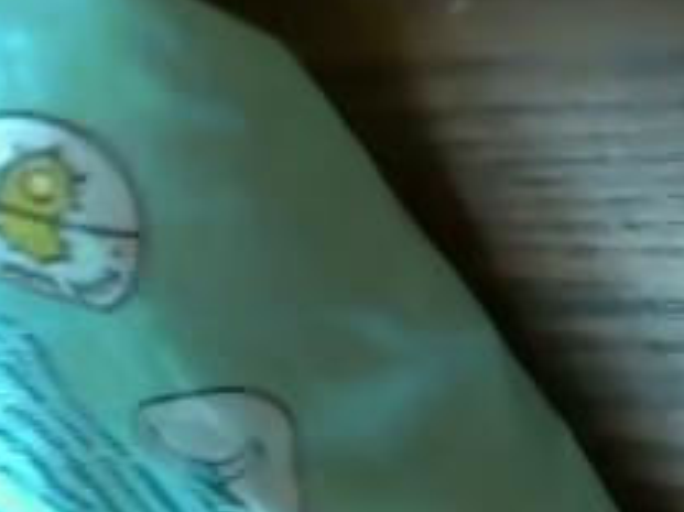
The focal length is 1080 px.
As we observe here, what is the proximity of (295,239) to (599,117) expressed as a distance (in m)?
0.023

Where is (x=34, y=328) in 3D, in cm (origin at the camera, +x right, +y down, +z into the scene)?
(-2.2, 0.5, 7.9)

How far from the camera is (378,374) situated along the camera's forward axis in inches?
3.23

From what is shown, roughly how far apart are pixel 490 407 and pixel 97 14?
4.2 centimetres

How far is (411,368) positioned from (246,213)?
1.8 centimetres

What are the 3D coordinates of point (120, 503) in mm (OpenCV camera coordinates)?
(-18, 20, 87)

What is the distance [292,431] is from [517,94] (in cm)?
3.0

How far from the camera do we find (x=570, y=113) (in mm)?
77

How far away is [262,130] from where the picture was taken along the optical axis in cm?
7.7

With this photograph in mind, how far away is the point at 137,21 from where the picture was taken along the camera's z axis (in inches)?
2.88

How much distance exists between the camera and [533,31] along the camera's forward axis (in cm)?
7.4

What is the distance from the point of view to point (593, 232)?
3.21 inches

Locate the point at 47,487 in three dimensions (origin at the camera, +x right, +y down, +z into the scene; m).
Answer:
(-0.024, 0.019, 0.089)

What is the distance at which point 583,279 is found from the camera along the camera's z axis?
3.32 inches

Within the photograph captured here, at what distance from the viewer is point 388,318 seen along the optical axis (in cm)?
8.2

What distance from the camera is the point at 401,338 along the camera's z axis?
83 mm
